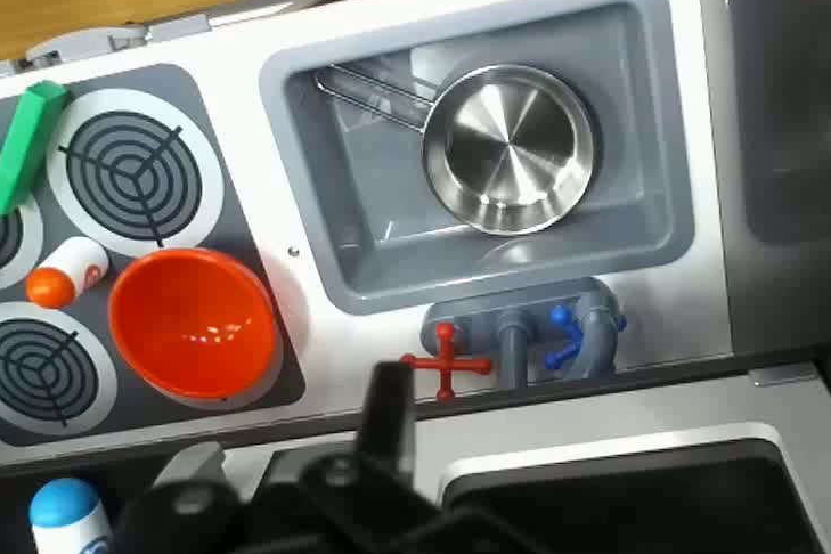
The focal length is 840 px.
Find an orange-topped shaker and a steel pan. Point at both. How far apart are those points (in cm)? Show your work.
Orange-topped shaker: pixel (67, 271), depth ≈ 54.3 cm
Steel pan: pixel (508, 152), depth ≈ 58.5 cm
Offset across the image ≈ 29.9 cm
Depth offset = 58.5 - 54.3 = 4.2 cm
Straight-line distance = sqrt(offset across the image^2 + depth offset^2) = sqrt(29.9^2 + 4.2^2) = 30.2 cm
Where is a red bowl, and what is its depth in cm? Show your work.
Location: (194, 324)
Edge pixels: (108, 328), (282, 328)
Size in the image = 282 - 108 = 174 px
Actual size ≈ 11.3 cm
Distance from the camera = focal length * actual size / size in the image = 840 * 11.3 / 174 = 54.6 cm
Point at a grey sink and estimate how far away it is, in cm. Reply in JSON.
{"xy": [674, 123], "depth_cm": 51.8}
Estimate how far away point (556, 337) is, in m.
0.549
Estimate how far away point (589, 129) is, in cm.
57.0
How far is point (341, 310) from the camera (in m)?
0.585
